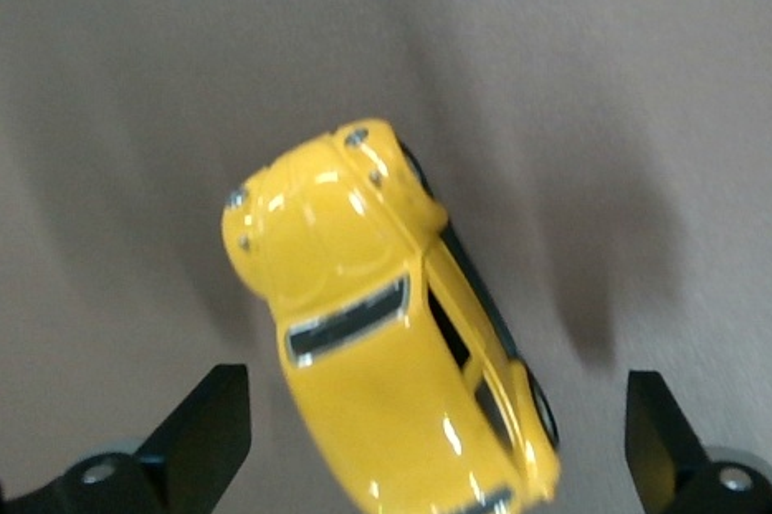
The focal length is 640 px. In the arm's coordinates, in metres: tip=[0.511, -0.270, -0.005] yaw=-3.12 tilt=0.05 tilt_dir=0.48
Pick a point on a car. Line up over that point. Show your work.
Car: pixel (425, 409)
Going straight down, the gripper lands at: (439, 406)
Offset right in the image ≈ 0.001 m
Offset up in the image ≈ 0.015 m
Image right, in the arm's axes = (cos(yaw), sin(yaw)) = (cos(-3.12), sin(-3.12)) = (-1.000, -0.022)
Image up, in the arm's axes = (-sin(yaw), cos(yaw)) = (0.022, -1.000)
Move = offset right · image right + offset up · image up = 0.001 · (-1.000, -0.022) + 0.015 · (0.022, -1.000) = (-0.001, -0.015) m
Target = tip + move = (0.511, -0.270) + (-0.001, -0.015) = (0.510, -0.285) m
Distance to move = √((-0.001)² + (-0.015)²) = 0.015 m
Lined up to begin with (within 0.02 m)? 0.015 < 0.02, so yes
